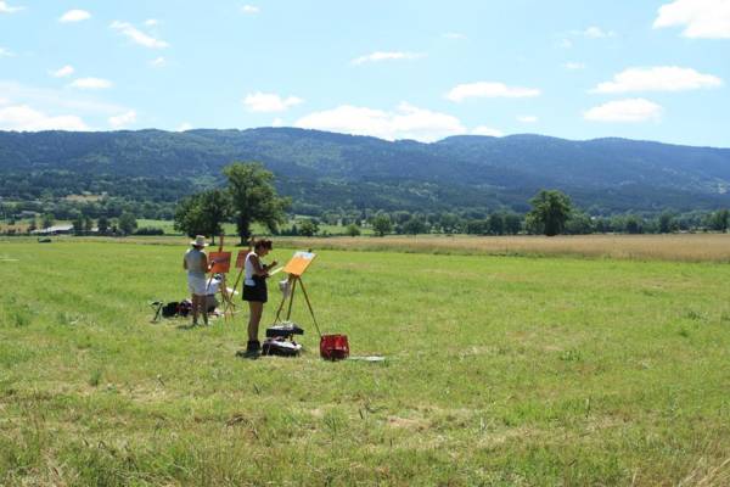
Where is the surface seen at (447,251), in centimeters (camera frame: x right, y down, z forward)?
(763, 73, 6028)

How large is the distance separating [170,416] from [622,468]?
5.13m

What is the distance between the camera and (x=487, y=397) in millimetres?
9250

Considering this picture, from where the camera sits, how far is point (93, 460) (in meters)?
6.30

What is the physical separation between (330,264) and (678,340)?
96.5 feet

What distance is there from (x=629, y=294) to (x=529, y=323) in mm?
9052

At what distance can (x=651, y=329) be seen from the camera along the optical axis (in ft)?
51.0

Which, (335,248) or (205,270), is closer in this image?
(205,270)

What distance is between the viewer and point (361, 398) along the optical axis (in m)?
9.07

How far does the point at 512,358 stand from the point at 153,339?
7375mm

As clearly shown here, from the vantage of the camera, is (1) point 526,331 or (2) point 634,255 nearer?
(1) point 526,331

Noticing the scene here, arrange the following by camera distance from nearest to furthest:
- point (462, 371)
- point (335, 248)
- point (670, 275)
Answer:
point (462, 371) < point (670, 275) < point (335, 248)

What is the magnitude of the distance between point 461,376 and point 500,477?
4.29 metres

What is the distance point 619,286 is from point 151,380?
21.7 metres

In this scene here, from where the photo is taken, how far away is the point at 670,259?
151 ft

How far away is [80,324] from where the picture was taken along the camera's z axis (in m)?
15.3

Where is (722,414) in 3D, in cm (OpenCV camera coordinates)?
(461, 221, 838)

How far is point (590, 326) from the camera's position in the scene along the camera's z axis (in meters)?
16.2

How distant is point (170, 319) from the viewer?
17.0 m

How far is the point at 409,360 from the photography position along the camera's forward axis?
1164cm

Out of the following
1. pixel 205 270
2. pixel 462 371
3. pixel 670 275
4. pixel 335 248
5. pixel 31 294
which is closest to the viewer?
pixel 462 371

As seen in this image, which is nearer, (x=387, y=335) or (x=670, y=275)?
(x=387, y=335)

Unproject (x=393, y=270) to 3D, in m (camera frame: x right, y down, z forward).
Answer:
(1.57, 1.50, 35.66)
